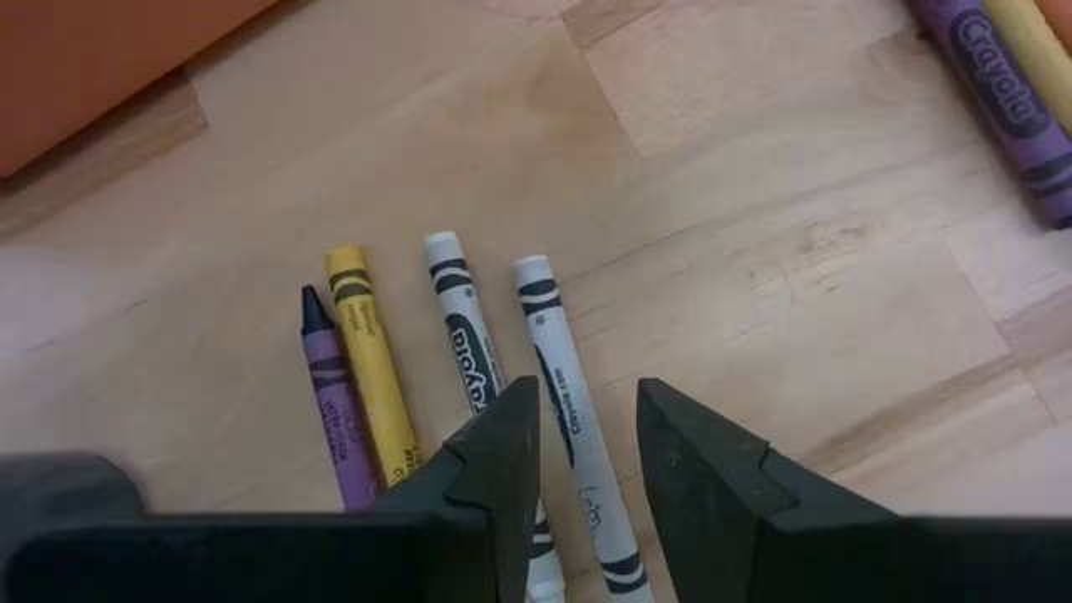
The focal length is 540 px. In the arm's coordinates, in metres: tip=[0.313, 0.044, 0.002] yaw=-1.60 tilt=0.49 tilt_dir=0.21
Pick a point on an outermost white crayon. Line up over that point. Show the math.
Outermost white crayon: pixel (538, 290)
Where the gripper would land: (592, 398)
Offset right in the image: about -0.012 m
Offset up in the image: about 0.024 m
Image right, in the arm's axes = (cos(yaw), sin(yaw)) = (cos(-1.60), sin(-1.60)) = (-0.029, -1.000)
Image up, in the arm's axes = (-sin(yaw), cos(yaw)) = (1.000, -0.029)
Move = offset right * image right + offset up * image up = -0.012 * (-0.029, -1.000) + 0.024 * (1.000, -0.029) = (0.024, 0.011) m
Goal = tip + move = (0.313, 0.044) + (0.024, 0.011) = (0.337, 0.055) m
Distance to move = sqrt(0.024^2 + 0.011^2) = 0.026 m
Lined up already (within 0.02 m)? 0.026 >= 0.02, so no
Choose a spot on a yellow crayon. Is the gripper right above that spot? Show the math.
Yellow crayon: pixel (352, 285)
Where the gripper would land: (592, 398)
Offset right in the image: about -0.056 m
Offset up in the image: about 0.025 m
Image right, in the arm's axes = (cos(yaw), sin(yaw)) = (cos(-1.60), sin(-1.60)) = (-0.029, -1.000)
Image up, in the arm's axes = (-sin(yaw), cos(yaw)) = (1.000, -0.029)
Move = offset right * image right + offset up * image up = -0.056 * (-0.029, -1.000) + 0.025 * (1.000, -0.029) = (0.027, 0.055) m
Goal = tip + move = (0.313, 0.044) + (0.027, 0.055) = (0.340, 0.099) m
Distance to move = sqrt(0.027^2 + 0.055^2) = 0.061 m
Lined up (within 0.02 m)? 0.061 >= 0.02, so no
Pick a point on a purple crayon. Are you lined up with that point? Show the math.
Purple crayon: pixel (1032, 136)
Where the gripper would land: (592, 398)
Offset right in the image: about 0.090 m
Offset up in the image: about 0.052 m
Image right, in the arm's axes = (cos(yaw), sin(yaw)) = (cos(-1.60), sin(-1.60)) = (-0.029, -1.000)
Image up, in the arm's axes = (-sin(yaw), cos(yaw)) = (1.000, -0.029)
Move = offset right * image right + offset up * image up = 0.090 * (-0.029, -1.000) + 0.052 * (1.000, -0.029) = (0.049, -0.092) m
Goal = tip + move = (0.313, 0.044) + (0.049, -0.092) = (0.362, -0.048) m
Distance to move = sqrt(0.049^2 + (-0.092)^2) = 0.104 m
Lined up (within 0.02 m)? 0.104 >= 0.02, so no
